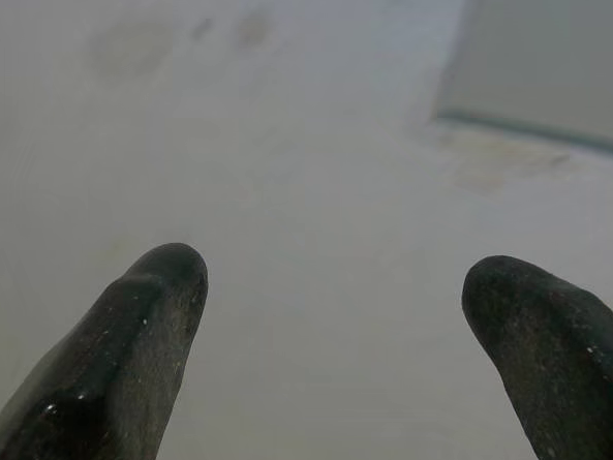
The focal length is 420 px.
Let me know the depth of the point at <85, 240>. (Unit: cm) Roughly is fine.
42 centimetres.
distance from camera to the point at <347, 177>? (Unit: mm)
328 millimetres.
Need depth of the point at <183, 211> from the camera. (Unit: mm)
377 millimetres.
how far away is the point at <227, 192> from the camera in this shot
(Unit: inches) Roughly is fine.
14 inches.
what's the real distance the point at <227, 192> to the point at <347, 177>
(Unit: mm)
104 millimetres.
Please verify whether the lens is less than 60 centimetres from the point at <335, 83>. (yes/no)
Yes.
